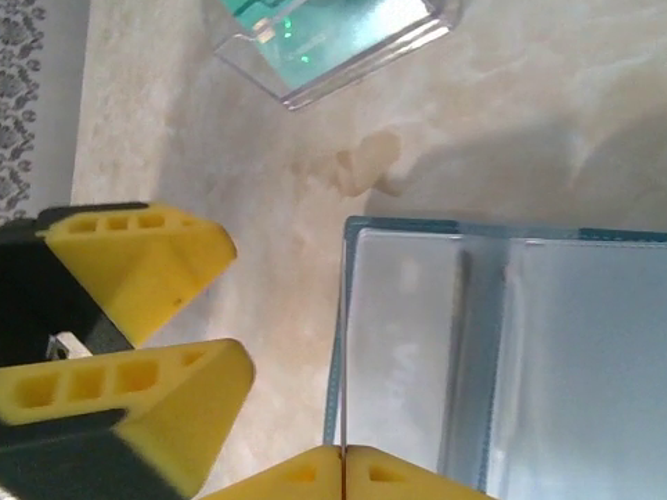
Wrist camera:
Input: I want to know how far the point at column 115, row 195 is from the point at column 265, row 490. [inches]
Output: roughly 18.6 in
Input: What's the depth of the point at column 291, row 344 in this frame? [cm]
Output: roughly 26.3 cm
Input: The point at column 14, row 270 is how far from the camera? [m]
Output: roughly 0.189 m
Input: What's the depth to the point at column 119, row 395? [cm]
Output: roughly 13.0 cm
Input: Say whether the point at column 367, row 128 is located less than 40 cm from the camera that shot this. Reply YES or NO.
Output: YES
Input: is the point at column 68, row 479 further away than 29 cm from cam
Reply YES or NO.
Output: NO
